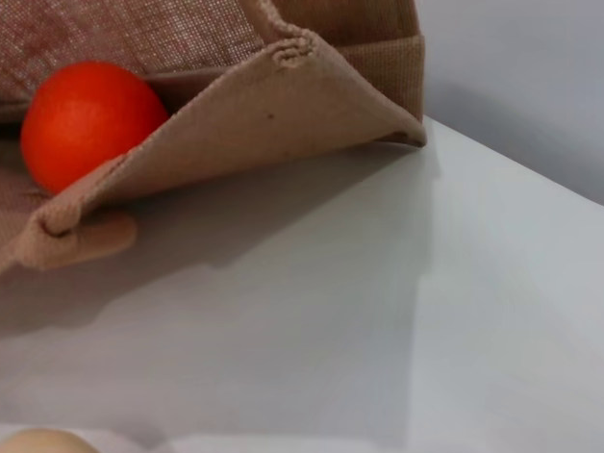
**Question:** Range to the orange at column 86, row 121?
**Answer:** Close to 293 millimetres.

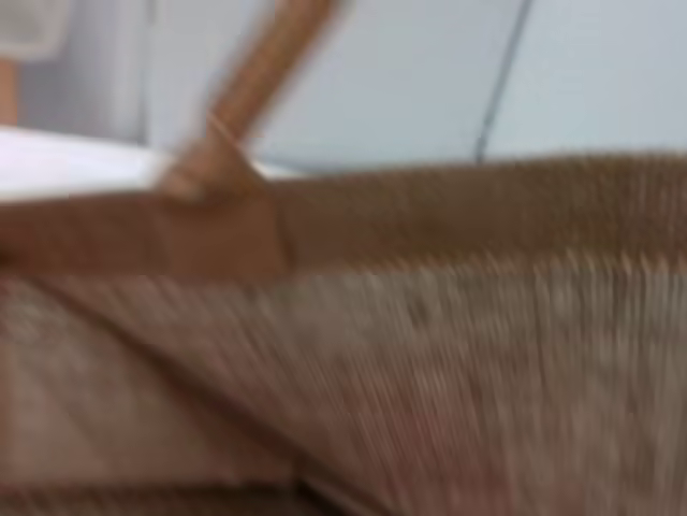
**Question:** Range to the spot at column 173, row 75?
**Answer:** Close to 653 millimetres.

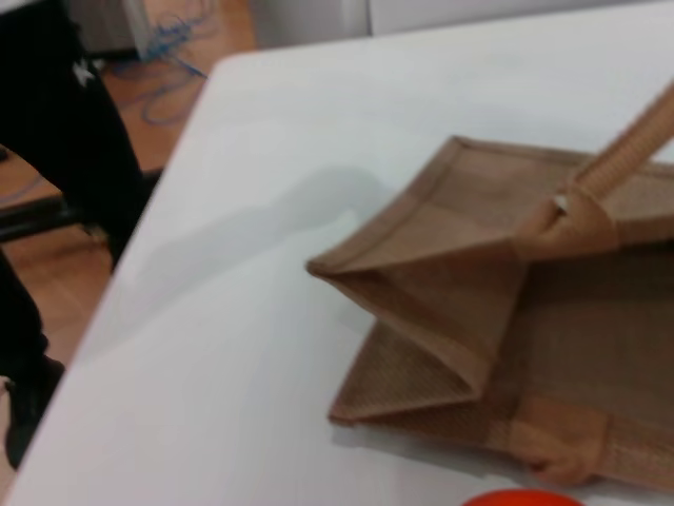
**Question:** Range to the spot at column 126, row 15?
**Answer:** Close to 2496 millimetres.

